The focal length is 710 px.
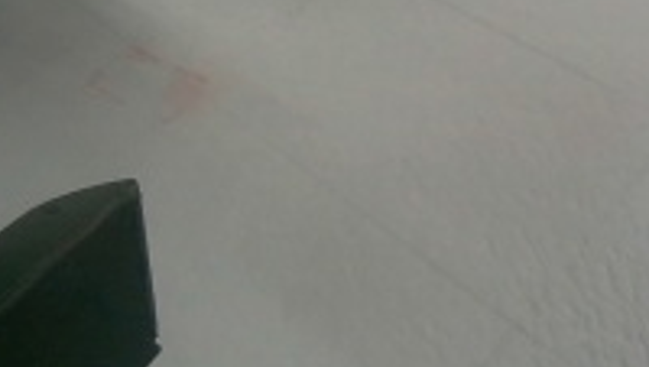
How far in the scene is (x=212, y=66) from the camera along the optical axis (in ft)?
0.931

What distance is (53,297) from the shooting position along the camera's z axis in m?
0.073

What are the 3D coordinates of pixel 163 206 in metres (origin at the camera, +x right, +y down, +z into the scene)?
(-0.053, 0.008, 0.252)

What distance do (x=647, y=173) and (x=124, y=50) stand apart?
0.208 metres

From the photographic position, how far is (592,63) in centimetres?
24.6

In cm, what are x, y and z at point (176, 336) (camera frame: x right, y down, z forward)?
(-4.3, 4.6, 22.4)

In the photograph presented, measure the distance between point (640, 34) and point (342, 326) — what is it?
15.4cm

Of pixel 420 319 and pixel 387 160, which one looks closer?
pixel 420 319

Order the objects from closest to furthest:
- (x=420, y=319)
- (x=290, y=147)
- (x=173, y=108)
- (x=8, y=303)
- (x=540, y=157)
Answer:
(x=8, y=303)
(x=420, y=319)
(x=540, y=157)
(x=290, y=147)
(x=173, y=108)

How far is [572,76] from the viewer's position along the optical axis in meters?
0.245

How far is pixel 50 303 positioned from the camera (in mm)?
73

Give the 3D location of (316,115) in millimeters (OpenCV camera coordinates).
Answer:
(-2, -25, 260)

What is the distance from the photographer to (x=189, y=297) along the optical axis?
230 mm

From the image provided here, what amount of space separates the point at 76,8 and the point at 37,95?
4.9 centimetres

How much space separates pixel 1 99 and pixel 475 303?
0.669ft

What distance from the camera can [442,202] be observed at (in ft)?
0.749

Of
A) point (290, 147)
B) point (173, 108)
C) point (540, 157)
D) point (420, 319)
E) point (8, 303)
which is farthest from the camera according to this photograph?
point (173, 108)

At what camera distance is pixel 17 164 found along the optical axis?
10.87 inches

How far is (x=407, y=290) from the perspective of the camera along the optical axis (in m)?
0.215

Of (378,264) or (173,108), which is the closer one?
(378,264)

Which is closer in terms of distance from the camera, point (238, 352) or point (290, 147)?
point (238, 352)

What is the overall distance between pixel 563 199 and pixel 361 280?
0.227 ft
